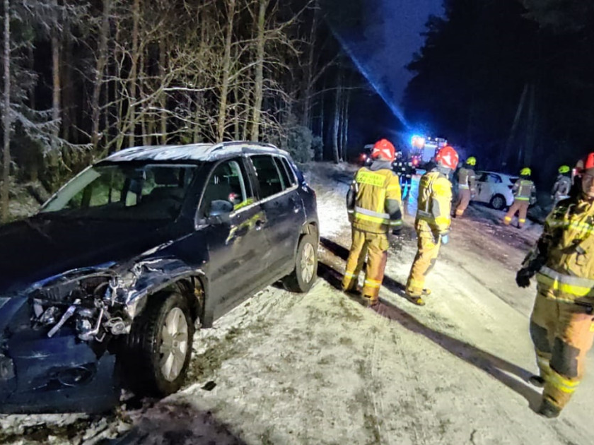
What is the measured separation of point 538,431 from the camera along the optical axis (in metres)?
3.76

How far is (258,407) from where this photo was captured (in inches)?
147

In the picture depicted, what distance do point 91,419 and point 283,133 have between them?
13692 mm

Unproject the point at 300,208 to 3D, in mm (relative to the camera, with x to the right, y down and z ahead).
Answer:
(35, -184, 6290)

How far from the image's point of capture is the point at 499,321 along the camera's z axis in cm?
614

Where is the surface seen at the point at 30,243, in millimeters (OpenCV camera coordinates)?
(-2054, 160, 3710)

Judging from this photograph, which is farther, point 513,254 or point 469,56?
point 469,56

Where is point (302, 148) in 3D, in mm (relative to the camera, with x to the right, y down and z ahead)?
(267, -4076, 27326)

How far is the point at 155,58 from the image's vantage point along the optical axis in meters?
18.3

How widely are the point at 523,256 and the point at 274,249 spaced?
675 cm

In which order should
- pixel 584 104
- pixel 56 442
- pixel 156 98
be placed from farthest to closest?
pixel 584 104, pixel 156 98, pixel 56 442

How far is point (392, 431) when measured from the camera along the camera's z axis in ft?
11.7

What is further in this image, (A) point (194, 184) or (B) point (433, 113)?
(B) point (433, 113)

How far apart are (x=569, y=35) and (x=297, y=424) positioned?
81.9ft

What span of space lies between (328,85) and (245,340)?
38883mm

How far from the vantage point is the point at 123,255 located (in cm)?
355

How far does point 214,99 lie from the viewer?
1968cm

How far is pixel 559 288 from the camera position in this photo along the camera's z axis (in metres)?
3.94

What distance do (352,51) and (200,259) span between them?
35015mm

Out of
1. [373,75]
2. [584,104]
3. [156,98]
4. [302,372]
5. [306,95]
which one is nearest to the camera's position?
[302,372]

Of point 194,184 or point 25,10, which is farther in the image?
point 25,10

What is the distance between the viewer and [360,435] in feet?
11.5

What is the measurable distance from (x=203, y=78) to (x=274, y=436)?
37.8ft
